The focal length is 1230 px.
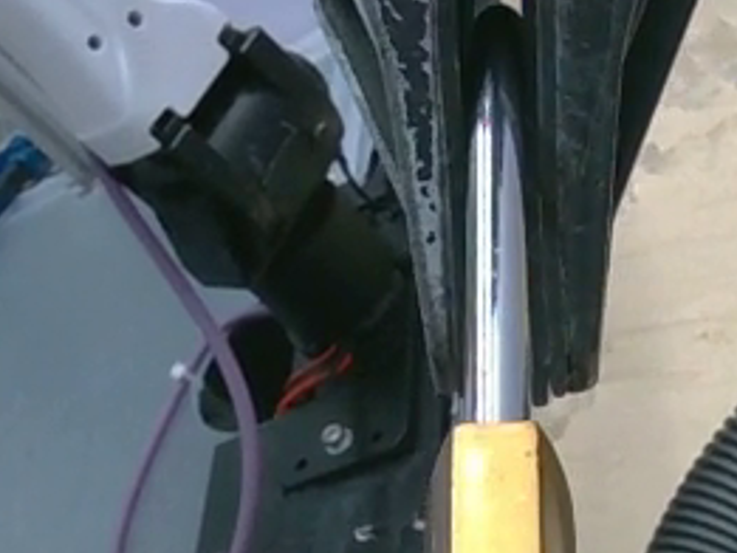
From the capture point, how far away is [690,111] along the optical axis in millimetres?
561

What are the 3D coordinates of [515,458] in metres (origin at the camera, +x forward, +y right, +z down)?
(0.119, 0.015, 0.018)

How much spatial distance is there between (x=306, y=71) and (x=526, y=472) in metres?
0.43

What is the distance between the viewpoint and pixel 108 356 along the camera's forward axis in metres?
0.73

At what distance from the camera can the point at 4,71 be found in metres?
0.48

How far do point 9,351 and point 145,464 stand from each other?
0.22 meters

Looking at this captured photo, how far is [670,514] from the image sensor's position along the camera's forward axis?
37.3 cm

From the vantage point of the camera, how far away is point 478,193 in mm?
146

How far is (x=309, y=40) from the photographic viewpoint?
2.762ft

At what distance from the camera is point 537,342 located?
14.9 cm

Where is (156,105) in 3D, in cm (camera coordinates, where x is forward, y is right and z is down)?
(49.2, -7.9, -6.5)

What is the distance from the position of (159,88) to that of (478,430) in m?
0.39

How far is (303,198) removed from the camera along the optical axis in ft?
1.75

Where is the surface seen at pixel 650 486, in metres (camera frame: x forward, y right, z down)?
(0.437, 0.104, 0.077)

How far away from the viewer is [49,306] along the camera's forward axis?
0.82 m
